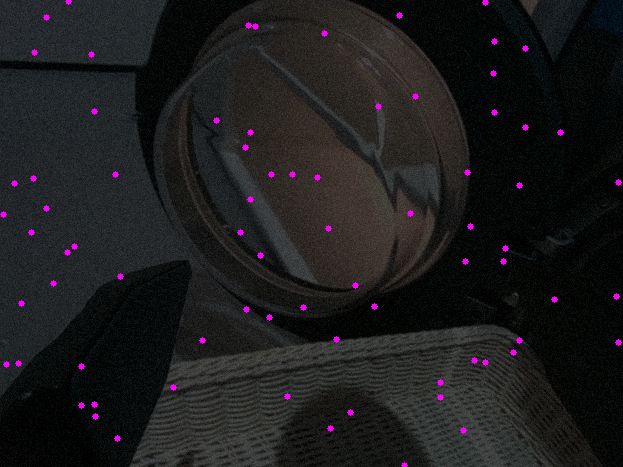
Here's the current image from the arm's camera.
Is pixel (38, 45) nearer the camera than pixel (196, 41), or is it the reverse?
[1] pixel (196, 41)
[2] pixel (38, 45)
[1] pixel (196, 41)
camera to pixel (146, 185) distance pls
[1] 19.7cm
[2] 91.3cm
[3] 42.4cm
[2] 91.3cm
